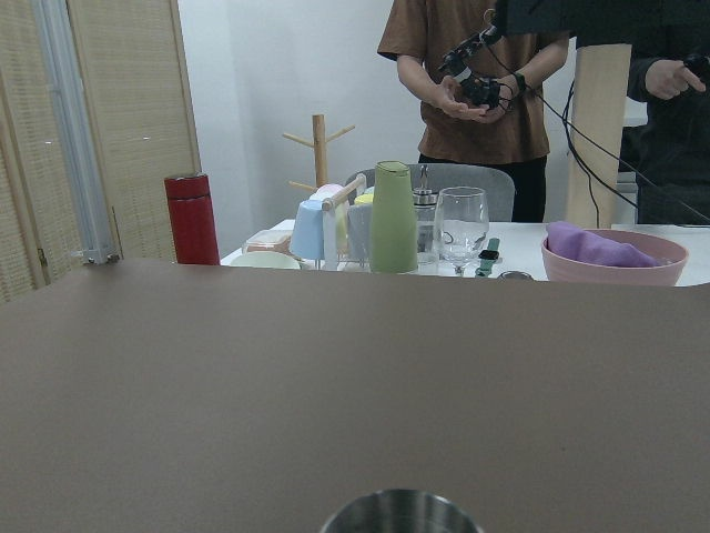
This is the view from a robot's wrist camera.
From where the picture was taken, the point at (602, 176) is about 44 inches away.
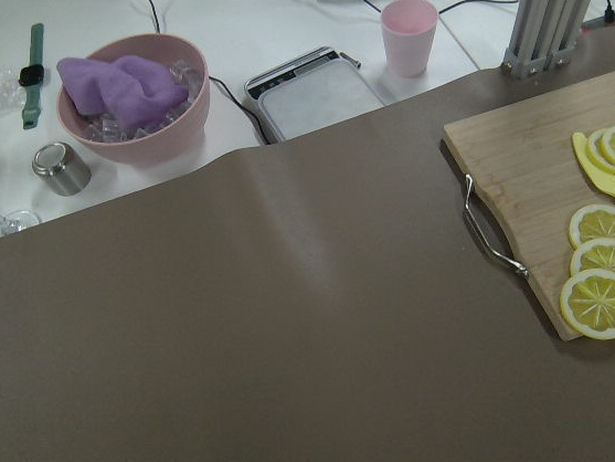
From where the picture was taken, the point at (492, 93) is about 22 inches away.
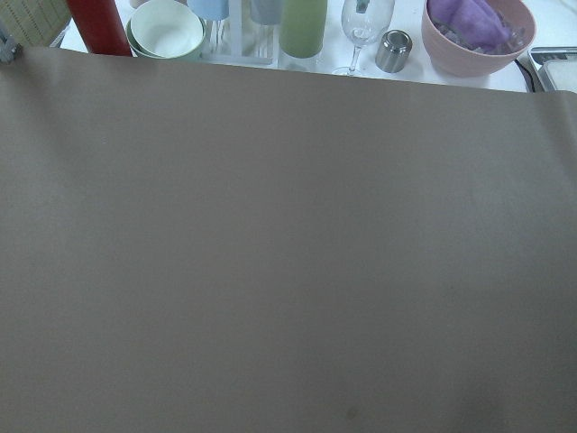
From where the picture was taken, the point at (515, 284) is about 20 inches away.
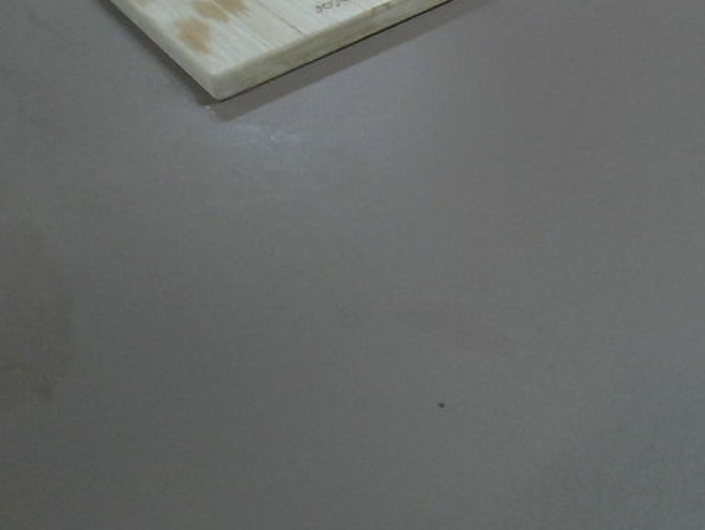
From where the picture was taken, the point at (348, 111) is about 15 inches away.
